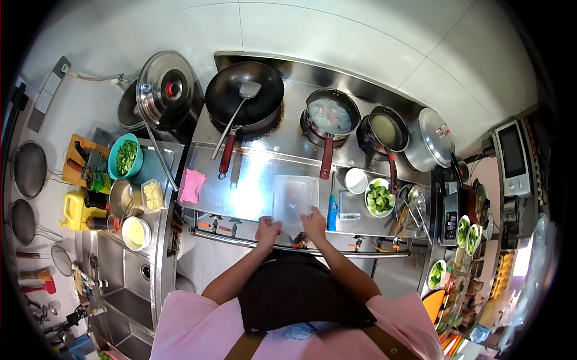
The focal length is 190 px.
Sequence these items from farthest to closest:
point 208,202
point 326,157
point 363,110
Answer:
1. point 363,110
2. point 208,202
3. point 326,157

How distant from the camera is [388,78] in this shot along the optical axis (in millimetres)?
717

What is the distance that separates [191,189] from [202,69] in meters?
0.685

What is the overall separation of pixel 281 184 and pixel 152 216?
60.7 centimetres

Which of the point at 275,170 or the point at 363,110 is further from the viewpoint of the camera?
the point at 363,110

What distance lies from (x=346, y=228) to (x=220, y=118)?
0.725 metres

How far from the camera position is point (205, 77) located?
0.901 metres

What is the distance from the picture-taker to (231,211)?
0.773 m

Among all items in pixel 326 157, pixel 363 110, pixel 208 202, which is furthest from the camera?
pixel 363 110

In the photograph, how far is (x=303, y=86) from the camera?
0.860 m

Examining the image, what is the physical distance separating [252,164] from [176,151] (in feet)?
1.173

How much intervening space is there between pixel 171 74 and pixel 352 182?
1005 millimetres

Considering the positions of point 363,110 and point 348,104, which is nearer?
point 348,104

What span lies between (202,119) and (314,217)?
2.123ft

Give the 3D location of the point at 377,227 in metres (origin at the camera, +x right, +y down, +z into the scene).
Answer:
(0.473, 0.225, 0.798)

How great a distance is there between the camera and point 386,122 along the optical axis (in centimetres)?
75.7

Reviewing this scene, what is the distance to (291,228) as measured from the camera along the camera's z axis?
1423 millimetres

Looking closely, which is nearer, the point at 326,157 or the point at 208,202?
the point at 326,157

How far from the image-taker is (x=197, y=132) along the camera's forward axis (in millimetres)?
766

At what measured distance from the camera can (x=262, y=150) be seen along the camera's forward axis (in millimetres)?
777

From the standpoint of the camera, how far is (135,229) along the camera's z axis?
2.049 ft

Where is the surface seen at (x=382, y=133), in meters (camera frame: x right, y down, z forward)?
(0.480, -0.229, 0.762)

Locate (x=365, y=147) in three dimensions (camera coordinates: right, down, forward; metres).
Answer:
(0.384, -0.155, 0.769)
